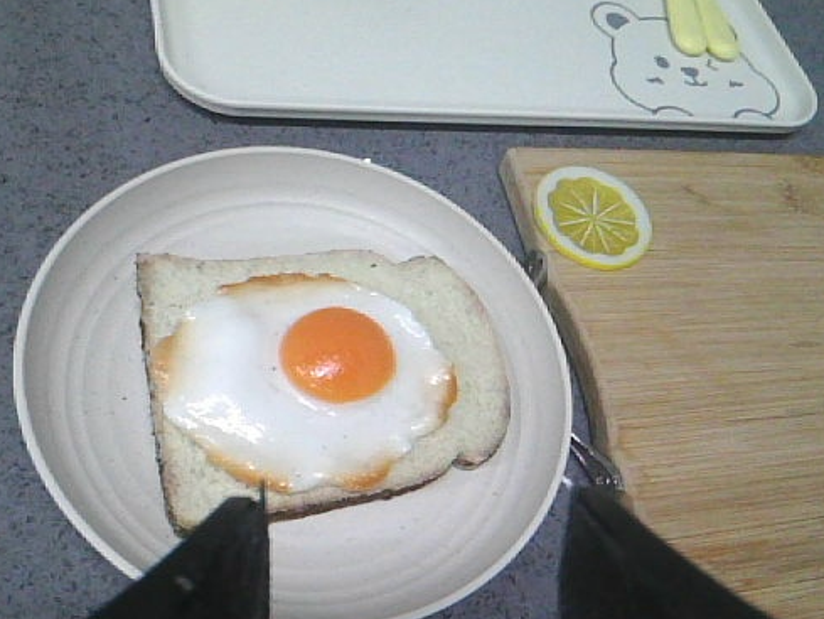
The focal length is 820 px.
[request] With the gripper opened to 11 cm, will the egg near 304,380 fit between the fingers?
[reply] yes
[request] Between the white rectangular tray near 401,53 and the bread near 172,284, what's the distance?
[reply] 20.2 cm
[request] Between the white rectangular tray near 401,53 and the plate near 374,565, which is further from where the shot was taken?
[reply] the white rectangular tray
